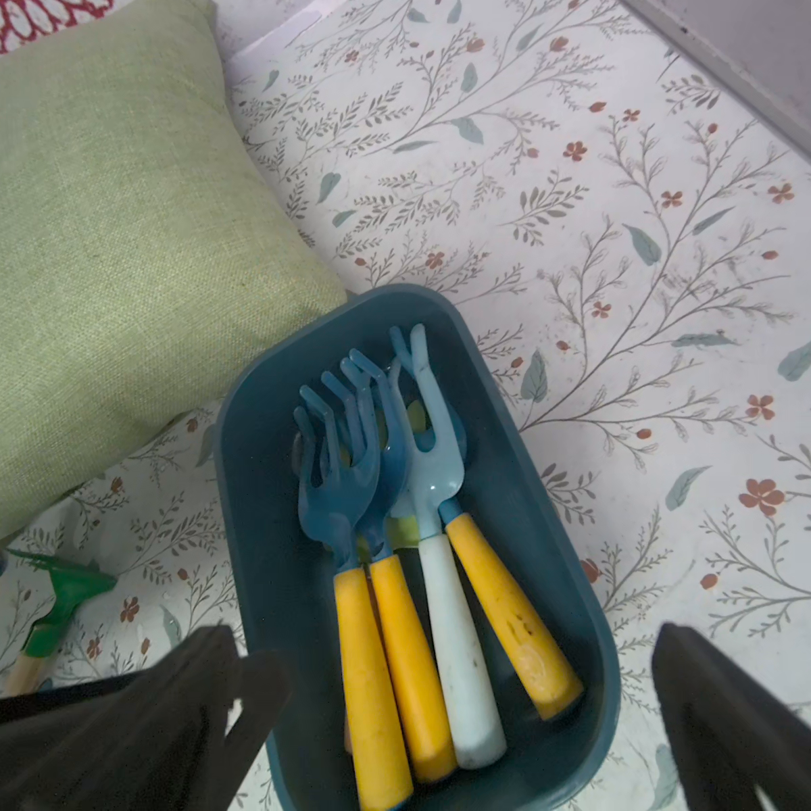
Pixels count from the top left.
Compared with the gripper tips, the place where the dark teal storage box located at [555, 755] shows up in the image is lower.
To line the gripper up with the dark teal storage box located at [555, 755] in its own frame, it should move 1.9 inches to the right and 5.2 inches down.
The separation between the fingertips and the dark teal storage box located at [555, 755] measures 5.9 inches.
